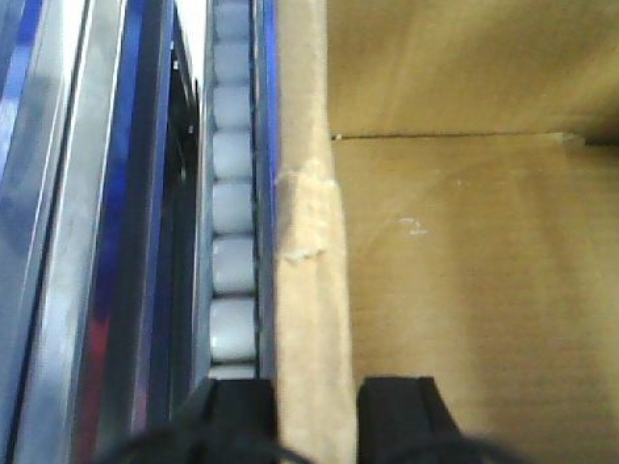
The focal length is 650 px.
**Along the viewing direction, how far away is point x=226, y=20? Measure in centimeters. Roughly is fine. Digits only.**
45

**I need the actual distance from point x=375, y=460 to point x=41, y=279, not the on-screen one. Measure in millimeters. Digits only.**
279

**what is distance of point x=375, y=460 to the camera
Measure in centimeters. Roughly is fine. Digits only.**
9

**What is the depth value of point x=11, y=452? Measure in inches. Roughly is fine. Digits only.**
11

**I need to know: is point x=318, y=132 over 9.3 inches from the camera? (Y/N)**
N.

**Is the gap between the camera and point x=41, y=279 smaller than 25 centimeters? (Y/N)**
N.

